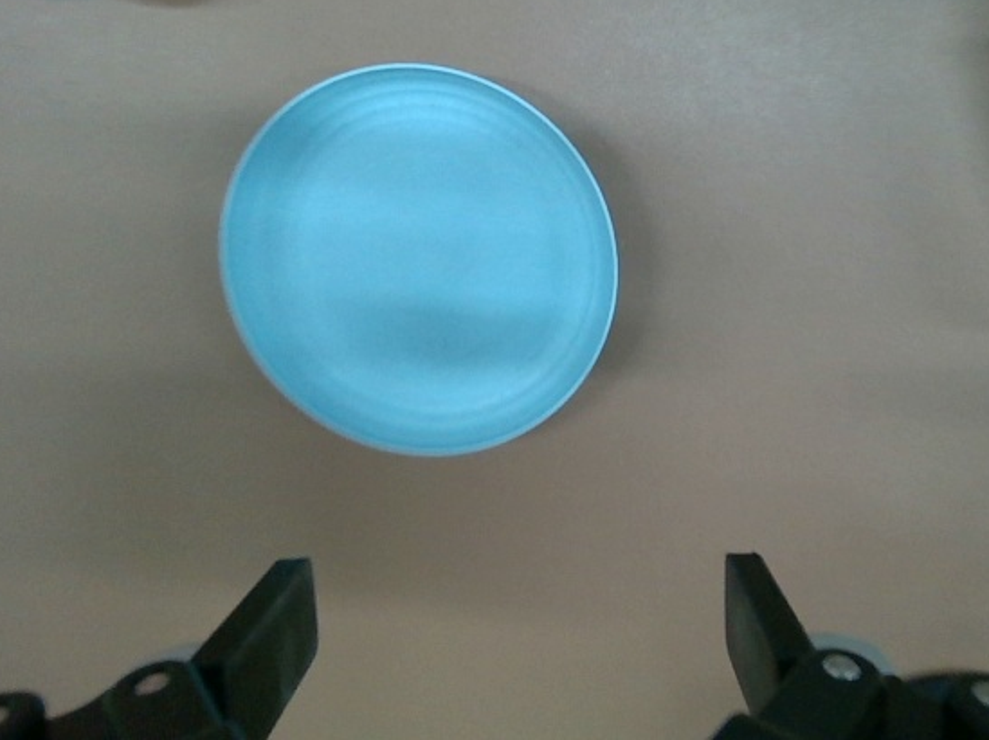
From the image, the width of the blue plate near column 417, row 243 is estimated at 201 mm.
